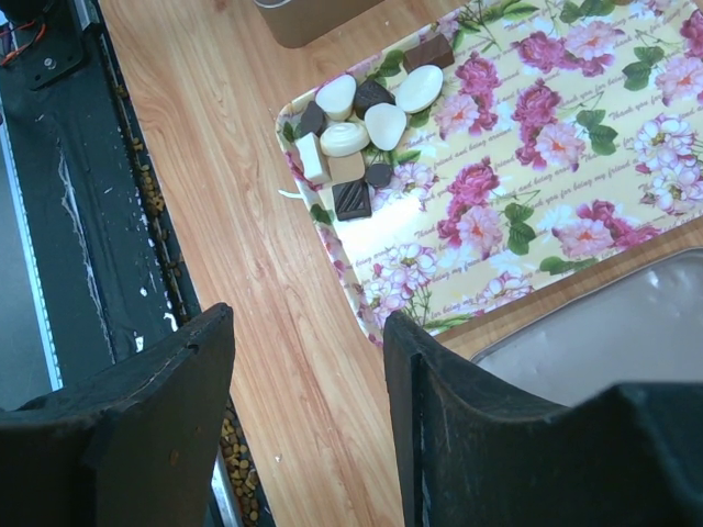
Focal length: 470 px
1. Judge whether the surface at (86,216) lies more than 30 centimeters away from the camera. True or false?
True
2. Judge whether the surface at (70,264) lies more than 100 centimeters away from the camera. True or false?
False
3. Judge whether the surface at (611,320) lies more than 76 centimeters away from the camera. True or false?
False
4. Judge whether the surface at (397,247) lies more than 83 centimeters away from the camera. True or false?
False
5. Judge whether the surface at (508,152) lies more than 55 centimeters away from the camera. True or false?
False
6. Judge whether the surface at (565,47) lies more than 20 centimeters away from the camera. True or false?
True
